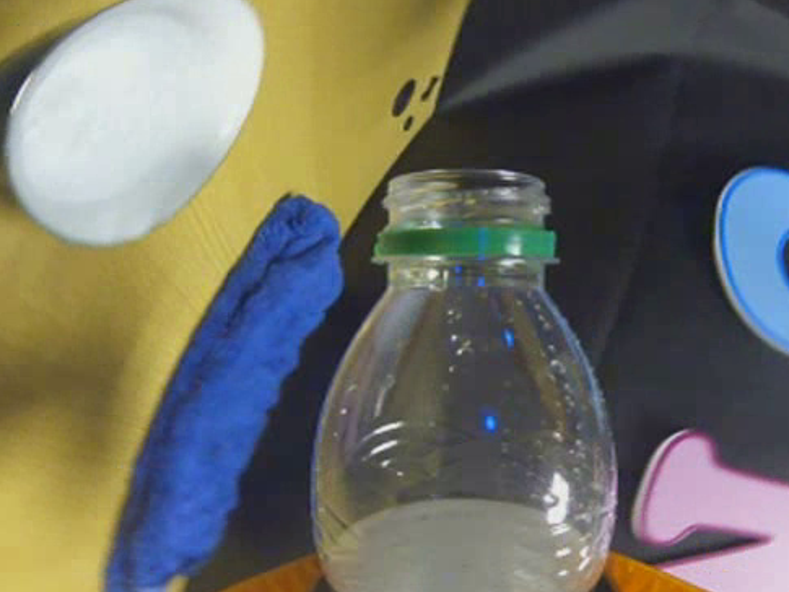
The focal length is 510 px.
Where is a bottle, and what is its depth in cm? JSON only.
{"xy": [466, 446], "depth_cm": 9.2}
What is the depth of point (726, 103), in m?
0.398
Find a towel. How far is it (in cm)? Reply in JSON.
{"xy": [285, 280], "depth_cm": 32.5}
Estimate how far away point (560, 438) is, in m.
0.095
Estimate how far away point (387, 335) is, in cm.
9.8
